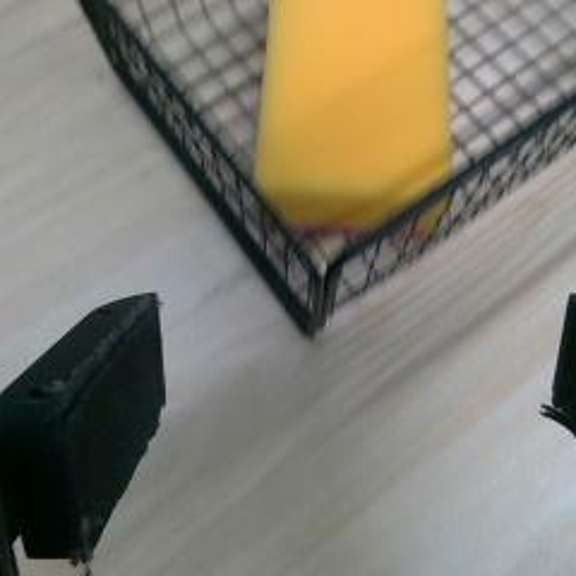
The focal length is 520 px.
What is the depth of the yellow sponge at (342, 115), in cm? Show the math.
True size ~ 6.7 cm
Opposite edges: (260, 115), (447, 115)
Size in the image = 447 - 260 = 187 px
Distance from the camera = focal length * true size / size in the image = 520 * 6.7 / 187 = 18.6 cm
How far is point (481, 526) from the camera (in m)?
0.179
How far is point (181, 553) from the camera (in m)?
0.177
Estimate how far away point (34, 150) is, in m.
0.218
